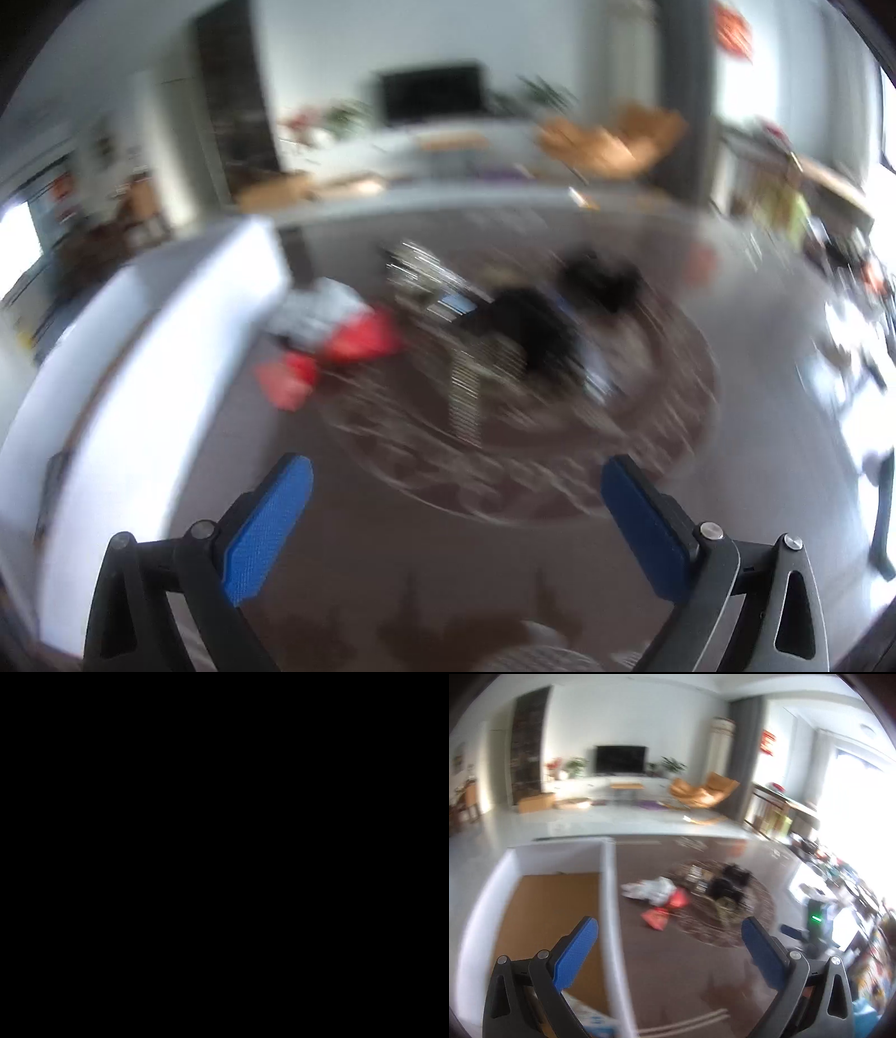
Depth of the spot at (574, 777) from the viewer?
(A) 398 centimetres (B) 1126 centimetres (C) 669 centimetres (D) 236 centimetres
D
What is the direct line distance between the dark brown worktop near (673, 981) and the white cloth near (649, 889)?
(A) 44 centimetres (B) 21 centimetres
B
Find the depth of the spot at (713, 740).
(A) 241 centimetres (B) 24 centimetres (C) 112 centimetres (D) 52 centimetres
A
